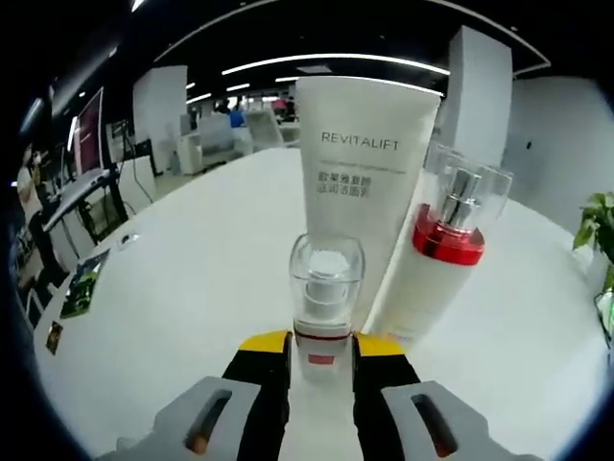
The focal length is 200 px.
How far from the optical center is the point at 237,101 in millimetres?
3599

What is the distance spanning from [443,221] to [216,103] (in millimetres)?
5380

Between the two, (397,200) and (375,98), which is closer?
(375,98)

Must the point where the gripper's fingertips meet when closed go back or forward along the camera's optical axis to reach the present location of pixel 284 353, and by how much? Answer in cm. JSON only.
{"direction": "back", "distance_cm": 4.7}

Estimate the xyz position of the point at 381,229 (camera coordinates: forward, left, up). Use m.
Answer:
(0.088, -0.028, 0.005)

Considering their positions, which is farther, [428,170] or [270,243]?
[270,243]

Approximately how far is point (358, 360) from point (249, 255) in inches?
8.37

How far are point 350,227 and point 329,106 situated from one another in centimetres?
5.2

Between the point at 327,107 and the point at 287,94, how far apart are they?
5.593 meters

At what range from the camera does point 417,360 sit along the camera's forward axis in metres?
0.147

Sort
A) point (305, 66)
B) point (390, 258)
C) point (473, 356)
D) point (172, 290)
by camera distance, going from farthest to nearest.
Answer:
point (305, 66), point (172, 290), point (473, 356), point (390, 258)

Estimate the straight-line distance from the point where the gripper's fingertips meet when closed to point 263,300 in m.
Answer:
0.103

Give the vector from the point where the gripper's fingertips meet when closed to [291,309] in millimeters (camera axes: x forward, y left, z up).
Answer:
(67, 40, -14)

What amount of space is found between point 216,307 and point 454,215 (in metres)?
0.218

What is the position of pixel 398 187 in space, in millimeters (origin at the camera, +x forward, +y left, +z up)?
(77, -32, 22)

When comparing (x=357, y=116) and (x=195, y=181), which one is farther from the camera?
(x=195, y=181)

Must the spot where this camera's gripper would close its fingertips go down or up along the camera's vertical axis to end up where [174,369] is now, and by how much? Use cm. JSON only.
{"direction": "down", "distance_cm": 6.2}

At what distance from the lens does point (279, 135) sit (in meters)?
1.493

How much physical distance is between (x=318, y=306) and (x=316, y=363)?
1.93 inches

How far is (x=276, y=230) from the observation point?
0.309m

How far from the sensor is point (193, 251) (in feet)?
0.845

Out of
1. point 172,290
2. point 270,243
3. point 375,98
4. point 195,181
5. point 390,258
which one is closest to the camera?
point 375,98

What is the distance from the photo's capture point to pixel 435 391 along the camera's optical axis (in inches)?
1.80

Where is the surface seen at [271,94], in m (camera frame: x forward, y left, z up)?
(4.024, 1.209, 3.681)

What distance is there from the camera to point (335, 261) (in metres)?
0.084

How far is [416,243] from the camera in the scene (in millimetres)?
86

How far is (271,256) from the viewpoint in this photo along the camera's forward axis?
0.259 metres
